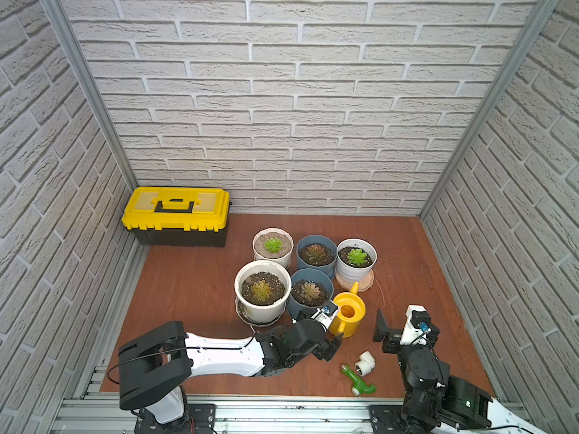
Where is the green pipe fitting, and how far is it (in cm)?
(359, 388), 78.6 cm
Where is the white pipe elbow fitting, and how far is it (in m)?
(366, 362), 0.827 m
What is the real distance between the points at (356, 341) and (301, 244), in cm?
35.5
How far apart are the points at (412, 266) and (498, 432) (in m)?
0.617
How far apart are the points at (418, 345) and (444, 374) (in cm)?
12.2
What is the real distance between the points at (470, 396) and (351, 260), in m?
0.491
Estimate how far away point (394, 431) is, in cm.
74.5
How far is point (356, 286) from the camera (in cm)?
90.6
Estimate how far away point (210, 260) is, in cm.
108.0
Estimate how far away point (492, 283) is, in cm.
87.6
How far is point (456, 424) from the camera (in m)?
0.543
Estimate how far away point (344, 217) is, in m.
1.263
